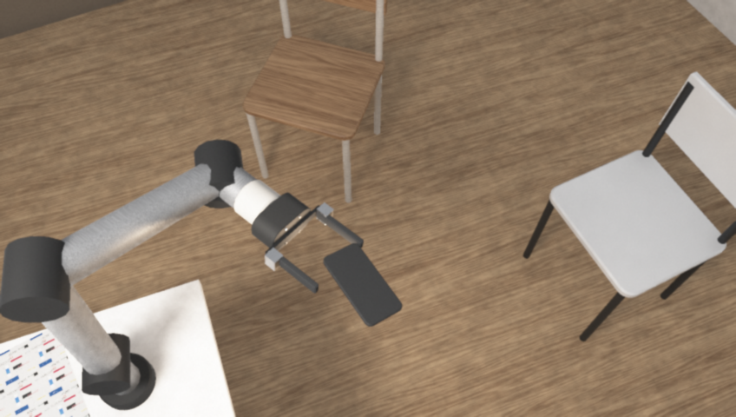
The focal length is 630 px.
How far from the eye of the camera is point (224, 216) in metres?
2.599

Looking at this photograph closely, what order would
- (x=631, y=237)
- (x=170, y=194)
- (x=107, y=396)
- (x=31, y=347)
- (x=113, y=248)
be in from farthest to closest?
(x=631, y=237)
(x=31, y=347)
(x=107, y=396)
(x=170, y=194)
(x=113, y=248)

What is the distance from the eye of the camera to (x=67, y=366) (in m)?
1.323

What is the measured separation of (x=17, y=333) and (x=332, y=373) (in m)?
1.189

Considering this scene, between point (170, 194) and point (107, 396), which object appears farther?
point (107, 396)

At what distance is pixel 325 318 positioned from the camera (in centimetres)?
237.3

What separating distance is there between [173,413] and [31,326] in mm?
1385

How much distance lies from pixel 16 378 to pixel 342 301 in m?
1.270

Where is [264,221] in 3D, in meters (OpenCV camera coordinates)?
(-0.172, 0.021, 1.043)

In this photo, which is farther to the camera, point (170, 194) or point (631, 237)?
point (631, 237)

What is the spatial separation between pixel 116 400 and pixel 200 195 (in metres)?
0.501

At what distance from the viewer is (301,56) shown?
243.7 cm

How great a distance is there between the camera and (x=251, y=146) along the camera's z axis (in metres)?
2.783

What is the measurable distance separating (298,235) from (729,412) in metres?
1.701

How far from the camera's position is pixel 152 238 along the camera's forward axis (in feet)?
8.352

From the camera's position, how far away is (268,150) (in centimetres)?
277.1

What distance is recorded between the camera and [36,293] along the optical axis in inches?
32.44

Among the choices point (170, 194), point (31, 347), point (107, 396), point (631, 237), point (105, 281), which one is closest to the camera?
point (170, 194)

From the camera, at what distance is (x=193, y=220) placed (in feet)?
8.496

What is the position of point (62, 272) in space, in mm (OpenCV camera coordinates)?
(-422, 88, 868)

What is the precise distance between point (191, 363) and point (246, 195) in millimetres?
467

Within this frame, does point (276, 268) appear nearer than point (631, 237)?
Yes

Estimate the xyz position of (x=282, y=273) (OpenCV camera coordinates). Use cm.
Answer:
(-33.6, 25.4, 246.8)
